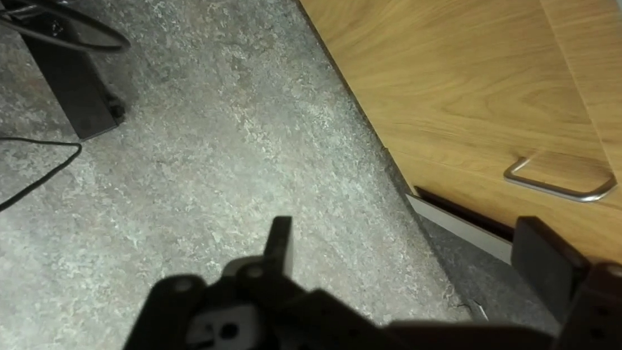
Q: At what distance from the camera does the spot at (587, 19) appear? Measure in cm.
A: About 24.7 centimetres.
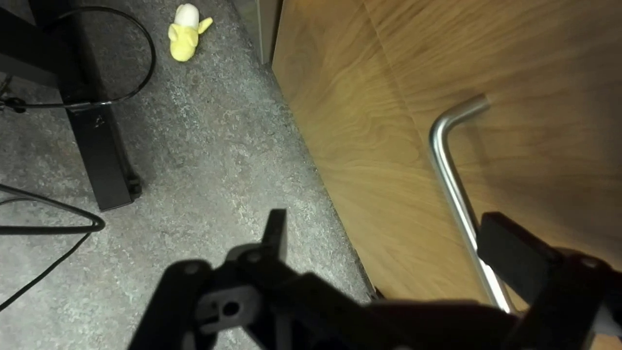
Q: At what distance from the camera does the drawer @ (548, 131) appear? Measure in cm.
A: About 14.0 centimetres.
